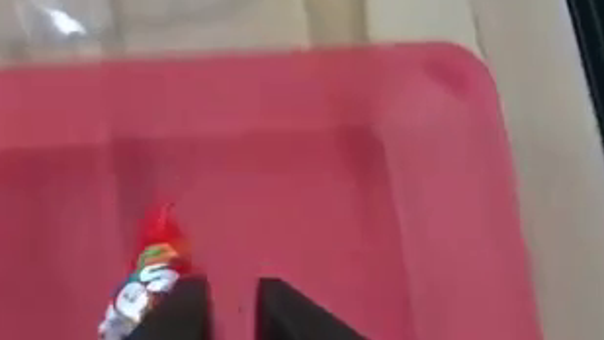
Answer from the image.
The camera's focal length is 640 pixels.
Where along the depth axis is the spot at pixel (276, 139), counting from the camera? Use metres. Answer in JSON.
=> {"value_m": 0.277}
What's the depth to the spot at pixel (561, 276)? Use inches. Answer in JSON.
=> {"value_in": 12.1}
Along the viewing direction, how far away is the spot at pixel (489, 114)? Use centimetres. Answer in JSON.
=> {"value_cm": 31.5}
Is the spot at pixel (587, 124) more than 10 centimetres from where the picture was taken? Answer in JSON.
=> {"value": true}
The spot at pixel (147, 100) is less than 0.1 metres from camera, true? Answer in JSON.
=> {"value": false}
